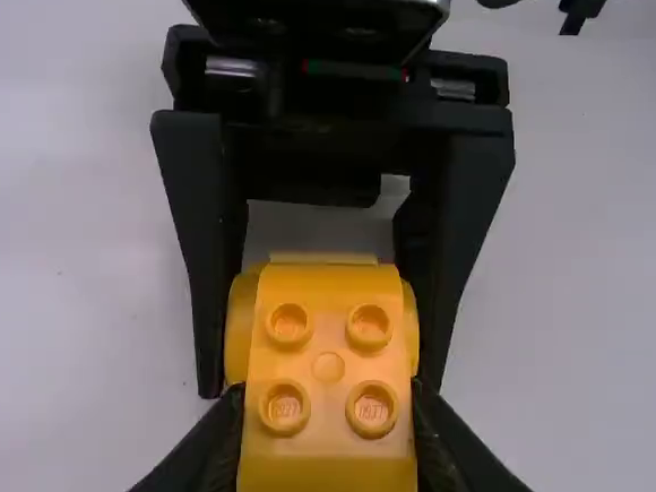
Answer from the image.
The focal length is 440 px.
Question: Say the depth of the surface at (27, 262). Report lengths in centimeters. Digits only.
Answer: 16.7

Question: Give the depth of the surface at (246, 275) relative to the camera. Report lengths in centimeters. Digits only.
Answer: 11.6

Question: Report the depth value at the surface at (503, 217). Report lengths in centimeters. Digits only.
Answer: 19.5

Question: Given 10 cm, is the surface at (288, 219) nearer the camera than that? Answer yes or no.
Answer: no

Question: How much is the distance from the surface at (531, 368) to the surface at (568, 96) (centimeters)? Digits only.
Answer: 17.5

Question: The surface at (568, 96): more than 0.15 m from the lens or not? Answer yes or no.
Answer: yes

